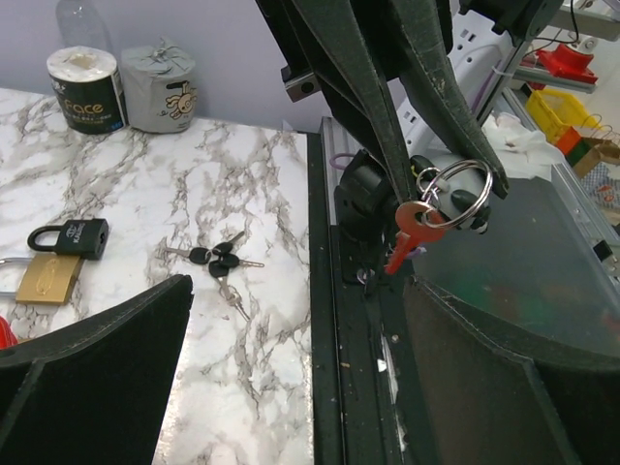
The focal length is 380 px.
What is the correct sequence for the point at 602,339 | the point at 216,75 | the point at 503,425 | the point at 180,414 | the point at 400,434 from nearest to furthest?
the point at 503,425
the point at 180,414
the point at 400,434
the point at 602,339
the point at 216,75

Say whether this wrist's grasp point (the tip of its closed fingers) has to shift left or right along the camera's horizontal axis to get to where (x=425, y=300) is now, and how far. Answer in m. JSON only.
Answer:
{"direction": "right", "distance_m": 0.043}

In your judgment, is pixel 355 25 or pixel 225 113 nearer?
pixel 355 25

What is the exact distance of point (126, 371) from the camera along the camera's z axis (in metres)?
0.098

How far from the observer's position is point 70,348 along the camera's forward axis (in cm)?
8.0

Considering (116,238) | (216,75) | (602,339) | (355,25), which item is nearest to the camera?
(355,25)

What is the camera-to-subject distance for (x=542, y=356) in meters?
0.070

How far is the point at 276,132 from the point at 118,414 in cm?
69.8

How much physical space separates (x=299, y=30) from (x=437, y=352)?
4.74 inches

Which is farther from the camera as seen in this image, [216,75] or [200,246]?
[216,75]

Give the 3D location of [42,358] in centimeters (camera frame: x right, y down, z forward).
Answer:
(-5.2, 2.3, 7.1)

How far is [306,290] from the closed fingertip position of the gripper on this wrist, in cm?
38.2

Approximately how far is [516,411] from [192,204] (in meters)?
0.567

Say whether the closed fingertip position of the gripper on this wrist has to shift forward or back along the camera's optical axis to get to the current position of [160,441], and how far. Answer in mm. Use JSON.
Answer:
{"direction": "forward", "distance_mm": 228}

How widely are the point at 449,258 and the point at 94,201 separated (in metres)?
0.553

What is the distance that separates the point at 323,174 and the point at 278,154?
92mm

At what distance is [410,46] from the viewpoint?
0.116 metres

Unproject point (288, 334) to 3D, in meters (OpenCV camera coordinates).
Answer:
(-0.031, 0.123, 0.479)

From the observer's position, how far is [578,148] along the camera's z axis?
216.1 centimetres

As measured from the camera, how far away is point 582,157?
6.966 feet

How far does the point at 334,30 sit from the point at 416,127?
35.2 centimetres

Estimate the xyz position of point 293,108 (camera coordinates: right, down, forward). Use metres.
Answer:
(-0.040, -0.260, 0.769)

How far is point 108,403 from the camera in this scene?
89 mm

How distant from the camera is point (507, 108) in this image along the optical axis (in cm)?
100.1

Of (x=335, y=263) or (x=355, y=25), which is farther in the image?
(x=335, y=263)

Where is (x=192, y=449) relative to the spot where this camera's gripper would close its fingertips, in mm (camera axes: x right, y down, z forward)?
(-115, 195, 229)

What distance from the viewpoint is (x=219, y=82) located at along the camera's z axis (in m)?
0.724
